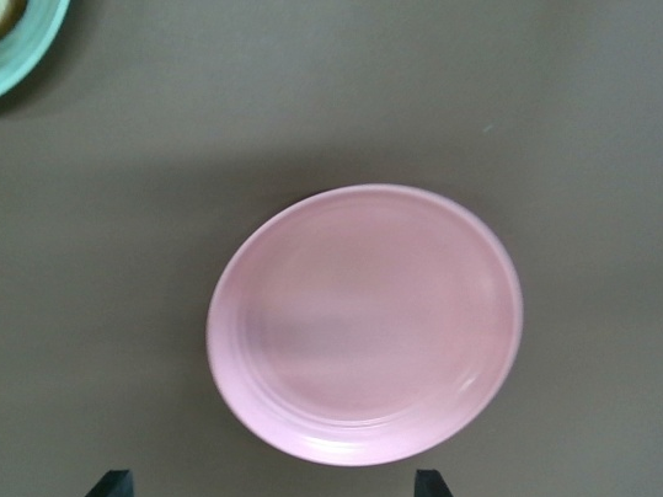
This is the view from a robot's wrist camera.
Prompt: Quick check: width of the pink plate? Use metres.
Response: ~0.198 metres

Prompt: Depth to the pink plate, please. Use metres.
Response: ~0.322 metres

